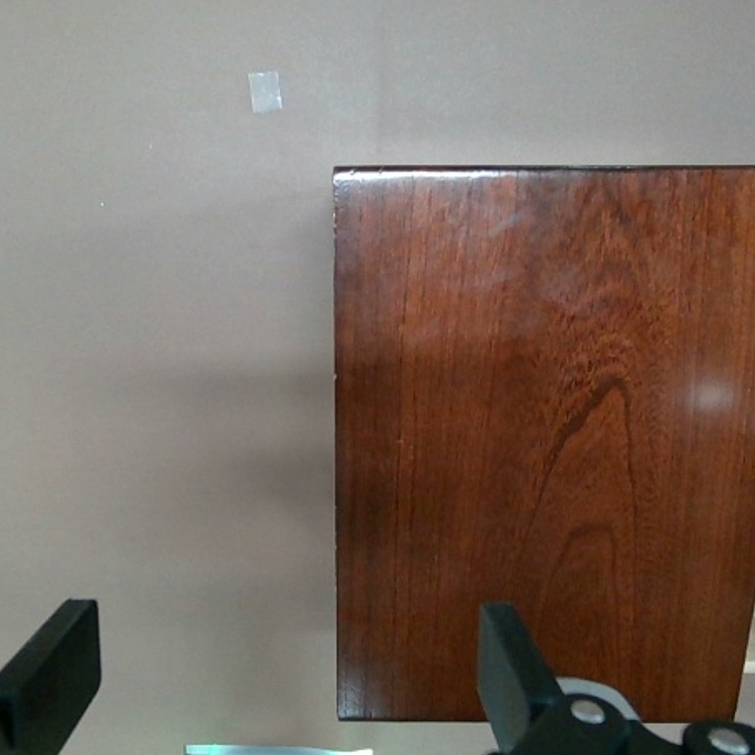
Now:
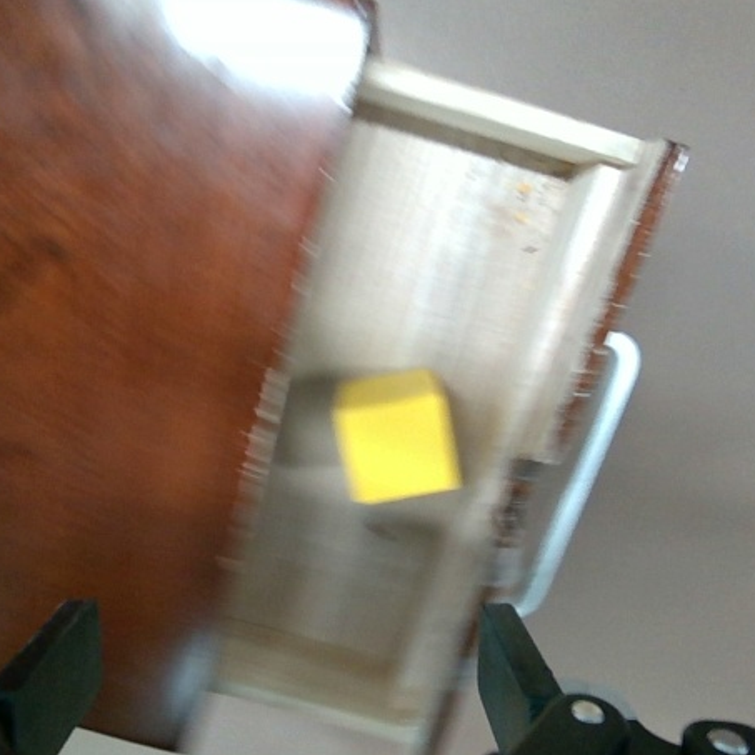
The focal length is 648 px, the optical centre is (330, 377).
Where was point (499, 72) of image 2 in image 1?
[735, 146]
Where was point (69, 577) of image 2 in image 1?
[637, 609]
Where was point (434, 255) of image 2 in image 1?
out of view
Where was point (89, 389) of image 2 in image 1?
[647, 471]
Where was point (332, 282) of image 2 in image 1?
hidden
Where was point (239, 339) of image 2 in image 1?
[754, 408]
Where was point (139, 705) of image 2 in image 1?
[696, 690]
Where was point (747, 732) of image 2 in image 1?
on the gripper
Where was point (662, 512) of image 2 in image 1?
out of view
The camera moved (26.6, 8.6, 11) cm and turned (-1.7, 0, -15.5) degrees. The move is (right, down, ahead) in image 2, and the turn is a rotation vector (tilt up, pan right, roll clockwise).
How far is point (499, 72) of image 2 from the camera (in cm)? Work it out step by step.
In image 1: (735, 146)
Lens distortion: small
Without the rotation = (735, 146) rotated by (1.7, 0, 15.5) degrees = (788, 243)
Disparity in x = 788 - 499 = 289 px
Pixels from centre = 788 - 330 = 458 px
Depth = (focal length * move right - pixels from centre * move ahead) / disparity = (648 * 26.6 - 458 * 11) / 289 = (17236.8 - 5038) / 289 = 12198.8 / 289 = 42.2 cm
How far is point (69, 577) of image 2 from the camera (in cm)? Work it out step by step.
In image 1: (637, 609)
Lens distortion: small
Without the rotation = (637, 609) rotated by (1.7, 0, 15.5) degrees = (564, 660)
Disparity in x = 564 - 69 = 495 px
Pixels from centre = 564 - 330 = 234 px
Depth = (focal length * move right - pixels from centre * move ahead) / disparity = (648 * 26.6 - 234 * 11) / 495 = (17236.8 - 2574) / 495 = 14662.8 / 495 = 29.6 cm
